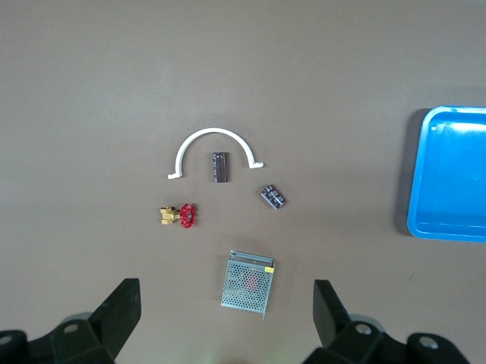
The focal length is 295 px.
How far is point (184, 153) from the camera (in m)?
0.630
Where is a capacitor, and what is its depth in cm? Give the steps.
Pixel: (220, 167)
Edge pixels: (219, 153), (222, 182)
Size in the image = sqrt((222 - 219)^2 + (182 - 153)^2) = 29 px
Real size ≈ 6.1 cm
Depth = focal length * real size / size in the image = 295 * 6.1 / 29 = 62.1 cm
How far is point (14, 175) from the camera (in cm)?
66.2
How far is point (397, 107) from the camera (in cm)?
58.6
